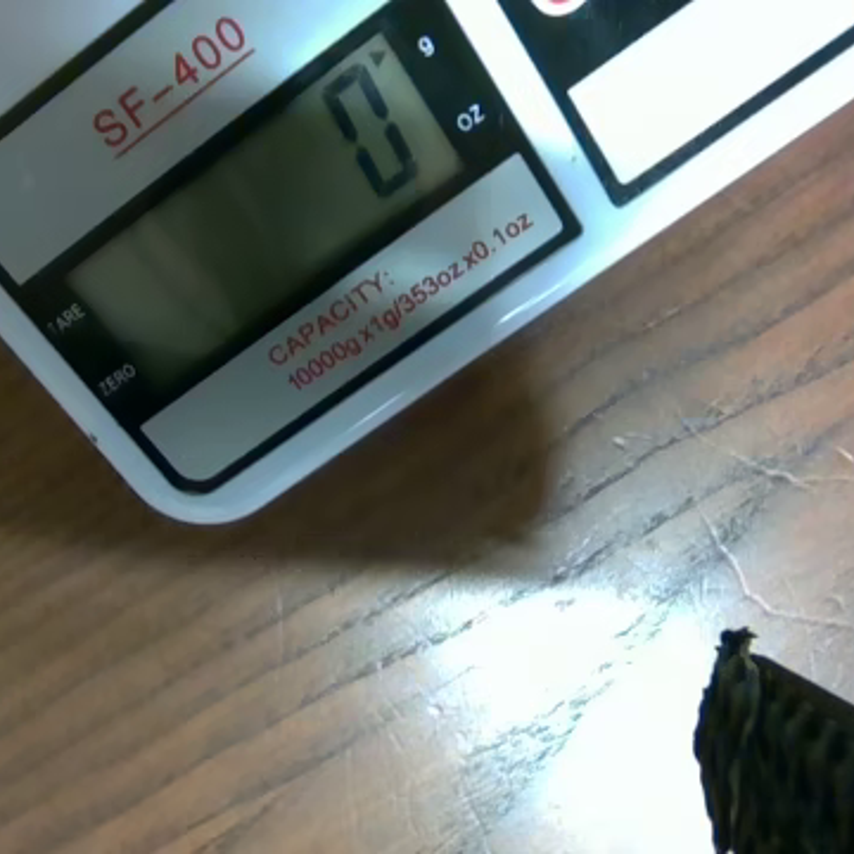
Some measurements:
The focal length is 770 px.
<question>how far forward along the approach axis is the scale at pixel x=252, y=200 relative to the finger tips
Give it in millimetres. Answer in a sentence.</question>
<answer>Counting only the direction the gripper points, the scale at pixel x=252, y=200 is ahead of the jaw tips by 34 millimeters.</answer>
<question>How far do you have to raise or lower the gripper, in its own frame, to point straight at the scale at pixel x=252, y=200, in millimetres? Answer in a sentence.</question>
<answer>The up/down offset of the scale at pixel x=252, y=200 from the tool axis, in the tool frame, is 54 millimeters up.</answer>
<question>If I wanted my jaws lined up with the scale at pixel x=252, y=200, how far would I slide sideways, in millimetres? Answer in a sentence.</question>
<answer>Laterally, the scale at pixel x=252, y=200 lies away from the gripper tips by 11 millimeters left.</answer>
